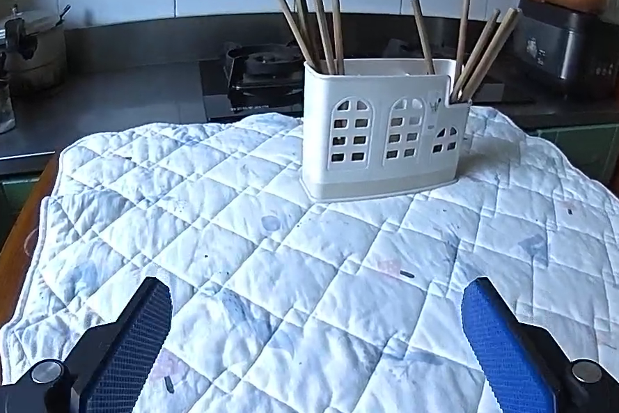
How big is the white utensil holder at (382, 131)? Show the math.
True size ≈ 15.6 cm
Edges: (384, 59), (386, 195)
Size in the image = √((386 − 384)² + (195 − 59)²) = 136 px
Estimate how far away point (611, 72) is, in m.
0.956
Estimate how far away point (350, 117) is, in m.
0.431
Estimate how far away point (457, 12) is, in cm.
127.8
